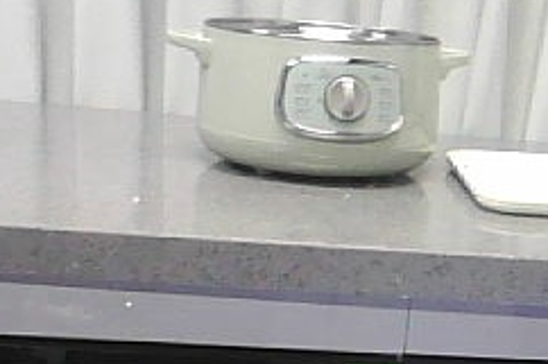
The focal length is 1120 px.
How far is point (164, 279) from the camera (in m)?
0.858
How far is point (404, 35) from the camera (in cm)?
120.3
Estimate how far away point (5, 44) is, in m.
1.409
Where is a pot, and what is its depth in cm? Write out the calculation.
Pixel: (331, 100)
Edge pixels: (201, 91), (438, 106)
Apparent span = sqrt((438 - 201)^2 + (106 - 91)^2) = 237 px
Real span: about 23.1 cm
Distance = focal length * real span / apparent span = 1120 * 23.1 / 237 = 109.2 cm
